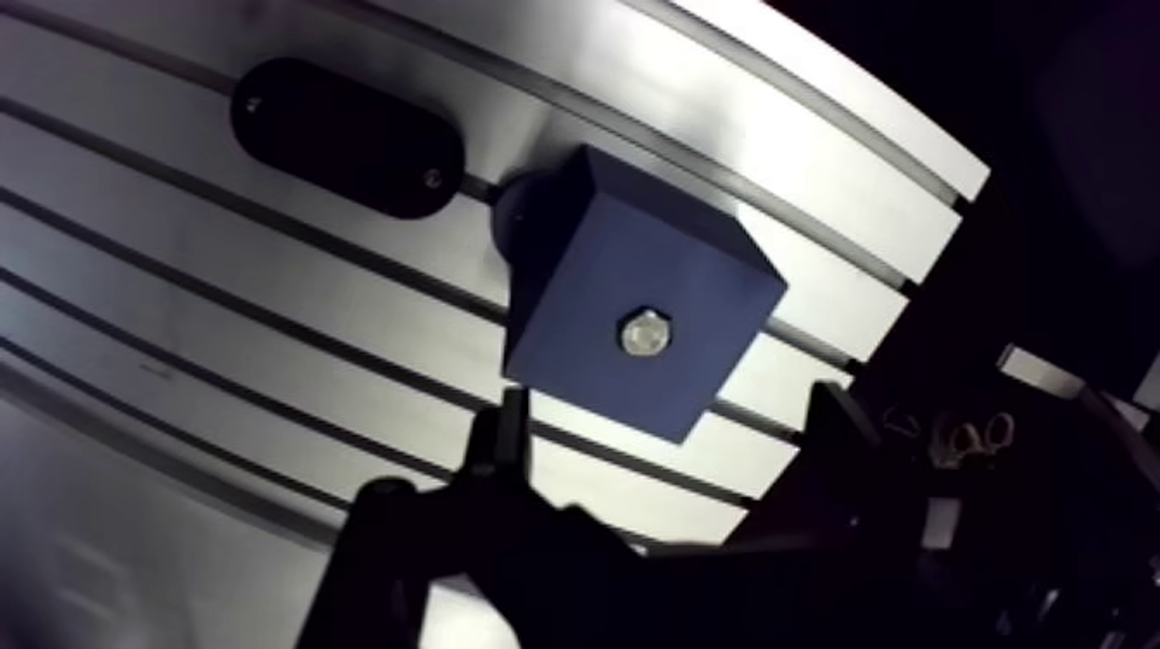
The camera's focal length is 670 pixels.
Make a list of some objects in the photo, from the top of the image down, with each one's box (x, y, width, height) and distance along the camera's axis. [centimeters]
- black oval plate: [231, 59, 233, 160]; 25.0 cm
- blue box: [504, 147, 283, 295]; 20.7 cm

